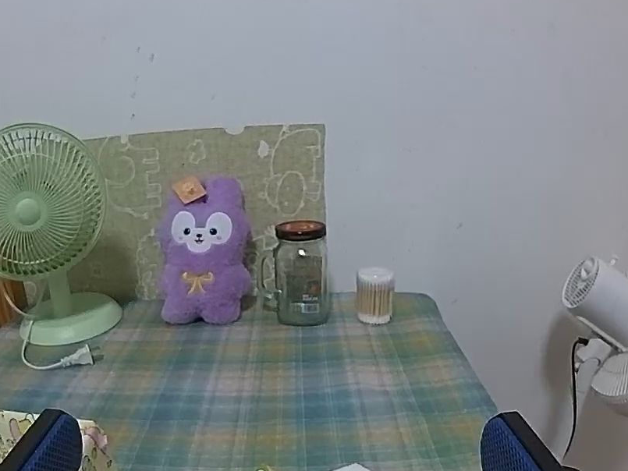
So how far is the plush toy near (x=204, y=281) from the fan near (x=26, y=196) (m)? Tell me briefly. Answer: Somewhere around 0.277 m.
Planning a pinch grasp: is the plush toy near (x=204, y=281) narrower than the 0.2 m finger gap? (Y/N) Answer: Y
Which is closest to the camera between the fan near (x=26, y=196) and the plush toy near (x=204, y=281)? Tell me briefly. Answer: The fan, it seems.
